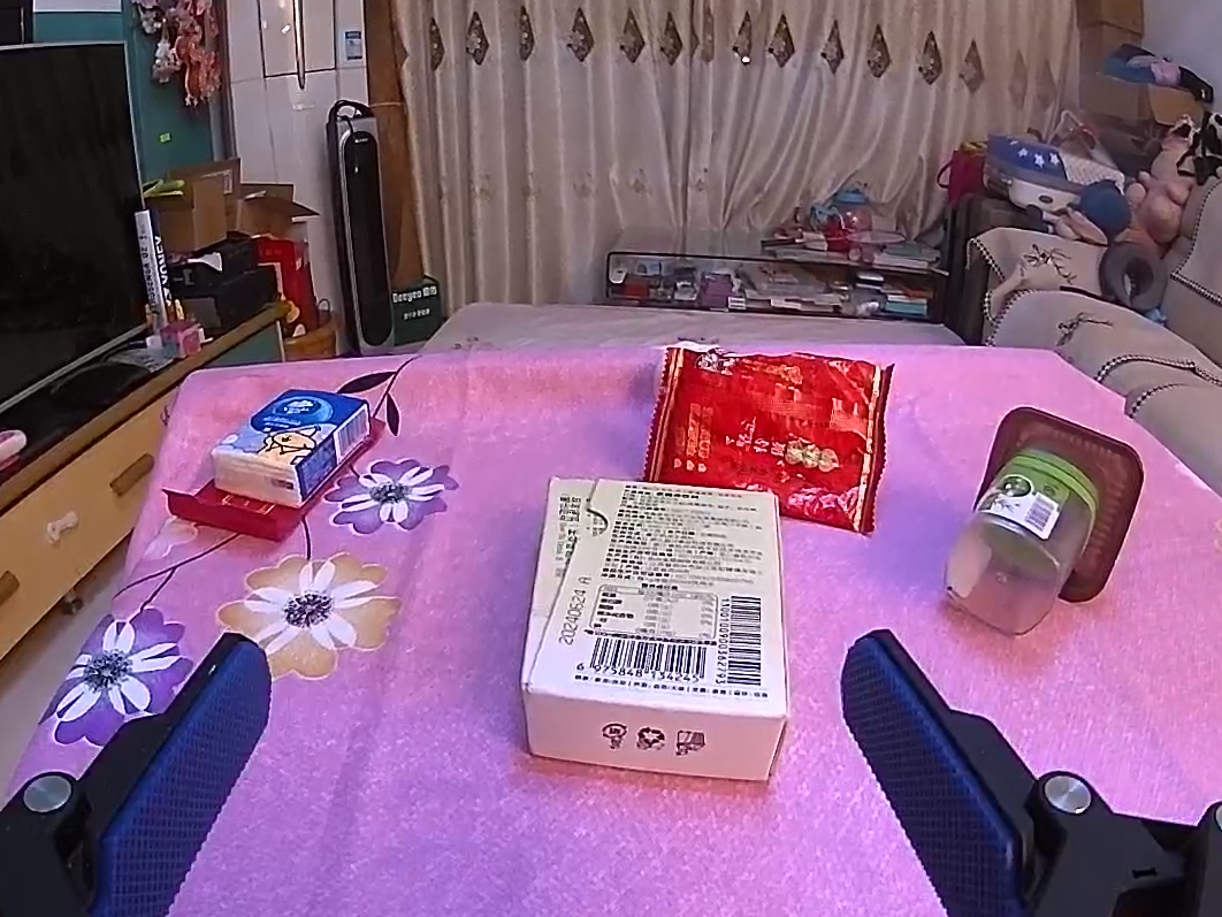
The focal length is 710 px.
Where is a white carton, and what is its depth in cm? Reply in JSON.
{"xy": [656, 625], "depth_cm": 19.8}
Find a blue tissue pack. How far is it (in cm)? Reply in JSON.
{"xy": [291, 446], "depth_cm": 30.9}
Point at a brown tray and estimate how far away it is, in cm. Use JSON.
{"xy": [1105, 484], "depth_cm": 21.3}
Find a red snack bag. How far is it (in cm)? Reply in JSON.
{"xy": [768, 428], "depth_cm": 30.4}
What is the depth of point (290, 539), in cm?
29.3
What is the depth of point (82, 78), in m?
1.315
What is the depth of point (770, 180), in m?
2.515
